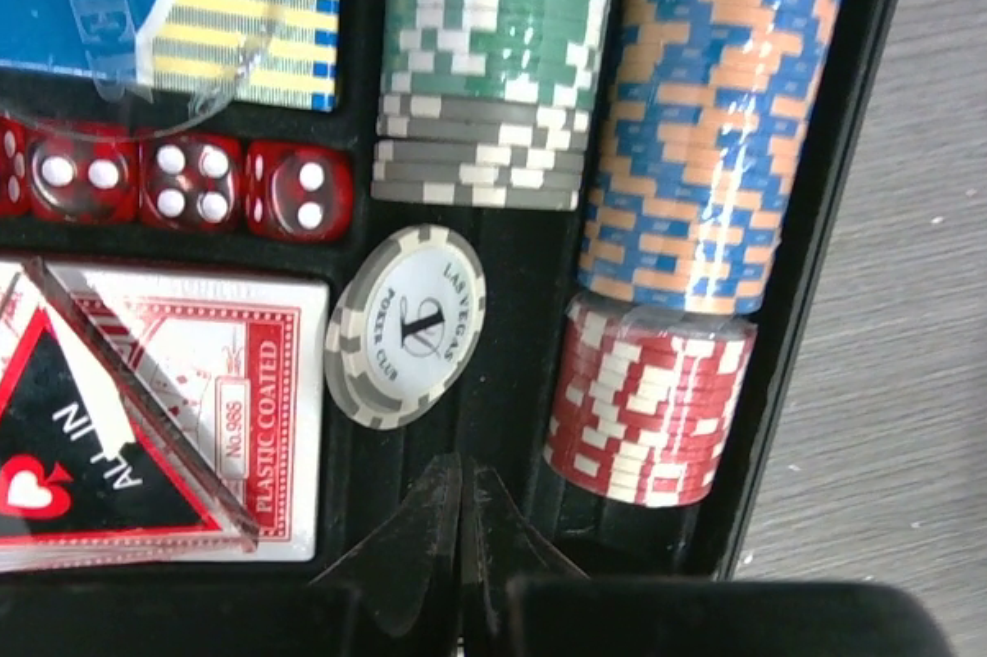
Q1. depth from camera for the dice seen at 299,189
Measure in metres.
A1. About 0.133 m.

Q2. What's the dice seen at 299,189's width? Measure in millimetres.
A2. About 20 mm.

